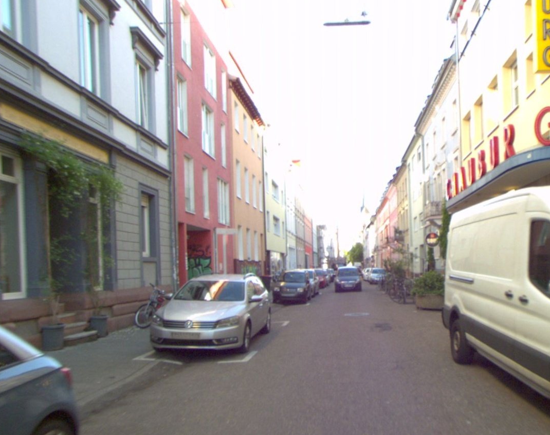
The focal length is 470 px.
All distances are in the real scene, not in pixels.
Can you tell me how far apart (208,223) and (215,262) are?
2116 mm

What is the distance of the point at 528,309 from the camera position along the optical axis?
4134 mm

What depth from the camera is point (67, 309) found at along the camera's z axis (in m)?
10.6

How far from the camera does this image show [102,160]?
39.5 ft

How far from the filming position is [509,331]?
4.57 meters

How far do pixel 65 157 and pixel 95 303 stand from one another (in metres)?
3.22

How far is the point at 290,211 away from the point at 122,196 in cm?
3661

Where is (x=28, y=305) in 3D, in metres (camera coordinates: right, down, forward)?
(-4.40, 1.66, 9.25)

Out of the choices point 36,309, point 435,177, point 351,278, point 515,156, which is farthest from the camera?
point 435,177

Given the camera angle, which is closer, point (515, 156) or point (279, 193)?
point (515, 156)

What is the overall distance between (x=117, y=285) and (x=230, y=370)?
5.32m

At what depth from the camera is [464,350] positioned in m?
6.42

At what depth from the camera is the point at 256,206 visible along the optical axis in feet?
97.2

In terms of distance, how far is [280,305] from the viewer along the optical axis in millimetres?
21200

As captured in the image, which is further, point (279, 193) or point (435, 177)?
point (279, 193)

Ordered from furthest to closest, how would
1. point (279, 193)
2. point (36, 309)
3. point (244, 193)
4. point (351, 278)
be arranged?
1. point (279, 193)
2. point (351, 278)
3. point (244, 193)
4. point (36, 309)

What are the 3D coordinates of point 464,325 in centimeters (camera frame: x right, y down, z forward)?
(279, 156, 634)

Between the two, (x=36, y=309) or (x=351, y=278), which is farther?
(x=351, y=278)

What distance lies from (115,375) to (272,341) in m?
4.10

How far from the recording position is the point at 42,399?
3.44 meters

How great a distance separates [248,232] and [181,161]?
10610 mm

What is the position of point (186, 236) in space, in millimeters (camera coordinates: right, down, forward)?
(-2951, 735, 17374)

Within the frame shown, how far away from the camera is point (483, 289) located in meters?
5.51
